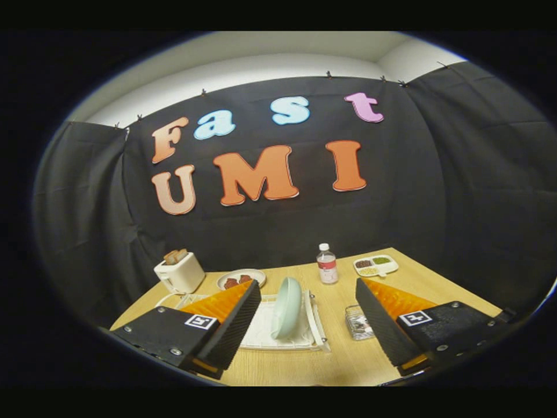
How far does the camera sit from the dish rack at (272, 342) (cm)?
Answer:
approx. 33.3cm
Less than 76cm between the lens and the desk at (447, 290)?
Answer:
yes
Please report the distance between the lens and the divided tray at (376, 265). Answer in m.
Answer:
approx. 0.587m
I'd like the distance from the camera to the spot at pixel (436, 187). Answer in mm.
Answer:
approx. 670mm
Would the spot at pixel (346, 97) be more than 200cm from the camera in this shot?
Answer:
no
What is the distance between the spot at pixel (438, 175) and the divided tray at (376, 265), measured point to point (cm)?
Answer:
approx. 59.5cm
